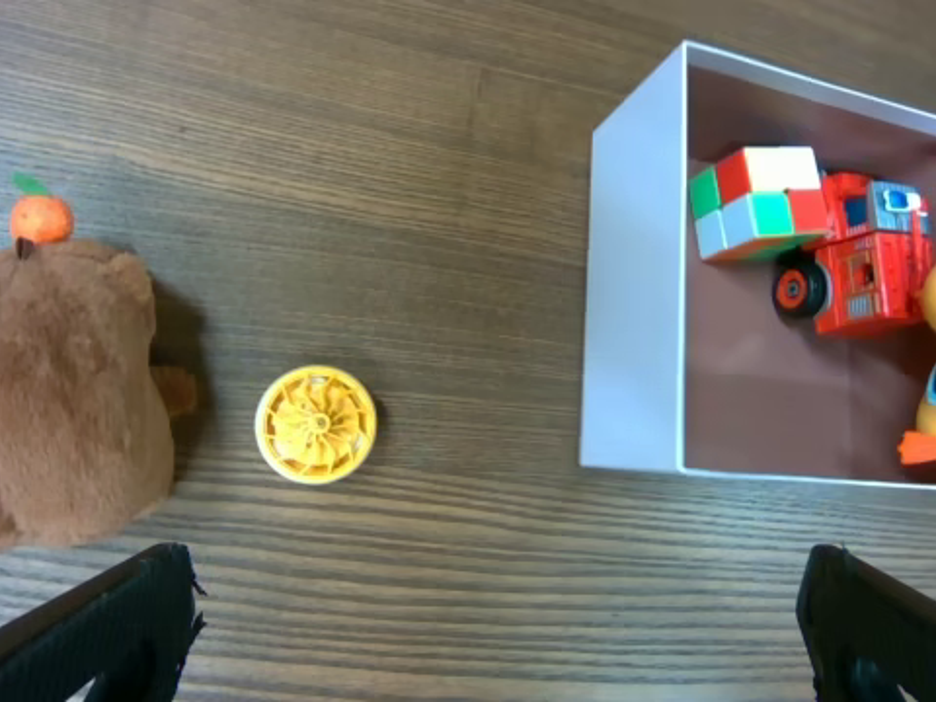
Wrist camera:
**Question:** If a fog effect that thickens with distance were added to this image, which of the plush or the red toy would stay more clearly visible?
**Answer:** The plush

**Question:** Sorting objects by depth in ascending order, with depth measured from the camera, which comes first, the plush or the red toy?
**Answer:** The plush

**Question:** If a laser pointer's dot moved from the red toy to the yellow disc on a screen displaying this picture, would it travel right or left?
**Answer:** Left

**Question:** If the picture were reflected across its vertical centre line, is the plush then to the left or right of the yellow disc?
**Answer:** Right

**Question:** Working right-to-left across the frame, which of the plush and the red toy gets handled last, the plush or the red toy?
**Answer:** The plush

**Question:** Viewing this photo on a small screen that starts at the top and scrolls down, which of the yellow disc or the red toy comes into view first?
**Answer:** The red toy

